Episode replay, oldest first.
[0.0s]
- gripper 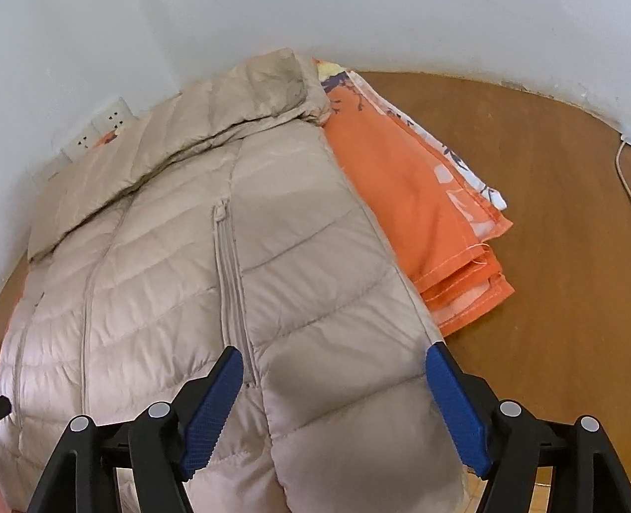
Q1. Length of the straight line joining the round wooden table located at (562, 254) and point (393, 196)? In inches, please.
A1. 5.1 inches.

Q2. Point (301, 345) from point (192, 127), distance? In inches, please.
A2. 10.6 inches.

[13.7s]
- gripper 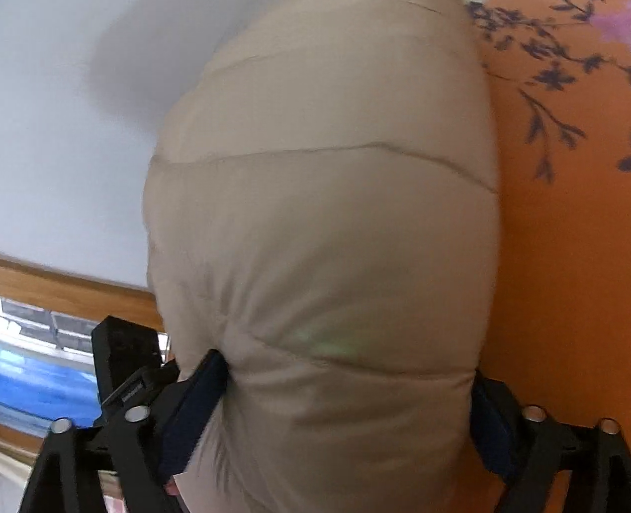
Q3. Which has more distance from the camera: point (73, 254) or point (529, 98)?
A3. Point (73, 254).

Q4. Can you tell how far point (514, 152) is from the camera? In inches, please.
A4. 4.8 inches.

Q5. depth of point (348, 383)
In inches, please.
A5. 2.9 inches.

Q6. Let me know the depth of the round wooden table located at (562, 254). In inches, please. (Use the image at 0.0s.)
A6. 6.3 inches.

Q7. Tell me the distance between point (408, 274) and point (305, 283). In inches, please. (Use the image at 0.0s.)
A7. 2.2 inches.

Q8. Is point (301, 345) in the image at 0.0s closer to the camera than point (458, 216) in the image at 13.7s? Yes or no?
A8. No.

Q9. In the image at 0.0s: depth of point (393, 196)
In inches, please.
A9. 7.9 inches.

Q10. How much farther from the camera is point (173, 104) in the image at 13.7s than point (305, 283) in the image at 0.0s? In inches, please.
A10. 6.5 inches.

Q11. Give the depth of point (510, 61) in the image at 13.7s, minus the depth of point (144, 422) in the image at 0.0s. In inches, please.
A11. 2.5 inches.

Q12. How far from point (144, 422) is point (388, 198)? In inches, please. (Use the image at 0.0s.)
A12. 7.3 inches.

